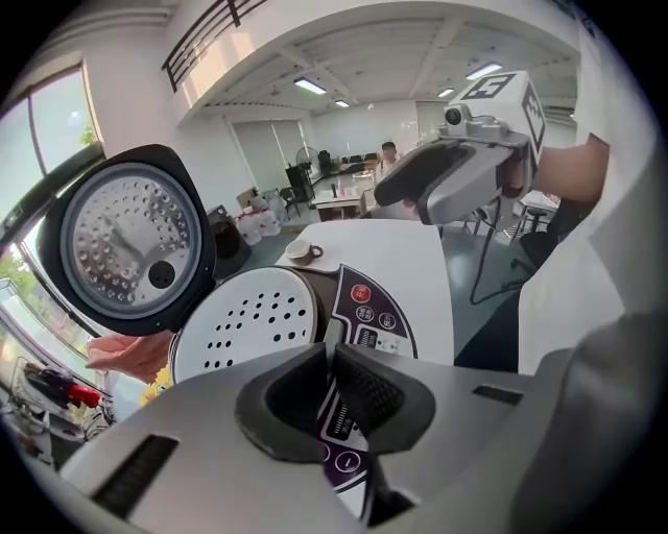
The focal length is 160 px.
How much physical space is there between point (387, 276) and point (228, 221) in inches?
88.88

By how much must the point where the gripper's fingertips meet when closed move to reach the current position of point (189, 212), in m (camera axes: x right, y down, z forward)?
(-0.261, -0.153, 0.110)

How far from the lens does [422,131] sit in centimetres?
349.8

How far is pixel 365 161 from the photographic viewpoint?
539.9 centimetres

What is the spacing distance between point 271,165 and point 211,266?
482.6cm

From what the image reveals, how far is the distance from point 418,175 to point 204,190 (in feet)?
11.183

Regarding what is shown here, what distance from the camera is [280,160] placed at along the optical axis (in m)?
4.151

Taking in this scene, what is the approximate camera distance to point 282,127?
3981 mm

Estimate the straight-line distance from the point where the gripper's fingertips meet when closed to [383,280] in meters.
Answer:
0.357

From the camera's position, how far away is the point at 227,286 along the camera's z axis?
0.758ft

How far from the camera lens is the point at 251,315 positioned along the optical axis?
20.5 centimetres

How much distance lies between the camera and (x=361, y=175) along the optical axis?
3974mm

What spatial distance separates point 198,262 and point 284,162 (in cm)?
540.0

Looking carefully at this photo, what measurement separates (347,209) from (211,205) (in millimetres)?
2486

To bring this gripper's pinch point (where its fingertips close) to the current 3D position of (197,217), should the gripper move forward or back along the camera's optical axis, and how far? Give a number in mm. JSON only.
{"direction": "forward", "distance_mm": 122}

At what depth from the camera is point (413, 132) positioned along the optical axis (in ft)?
13.303

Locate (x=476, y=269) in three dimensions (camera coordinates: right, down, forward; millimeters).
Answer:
(1588, 28, 1343)

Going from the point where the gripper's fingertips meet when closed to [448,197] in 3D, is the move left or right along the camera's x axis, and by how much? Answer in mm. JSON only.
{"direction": "right", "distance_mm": 74}

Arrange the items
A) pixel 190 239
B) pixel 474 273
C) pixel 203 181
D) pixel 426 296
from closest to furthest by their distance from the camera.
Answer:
1. pixel 190 239
2. pixel 426 296
3. pixel 474 273
4. pixel 203 181

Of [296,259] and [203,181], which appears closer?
[296,259]

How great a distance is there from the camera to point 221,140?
90.63 inches

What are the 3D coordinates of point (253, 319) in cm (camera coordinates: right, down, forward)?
(-10.6, 7.3, 19.8)

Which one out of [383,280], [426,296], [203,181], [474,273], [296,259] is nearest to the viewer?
[426,296]

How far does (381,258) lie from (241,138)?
4366 millimetres

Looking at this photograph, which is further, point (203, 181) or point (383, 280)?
point (203, 181)

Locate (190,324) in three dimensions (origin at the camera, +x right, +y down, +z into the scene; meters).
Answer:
(-0.244, 0.102, 0.213)
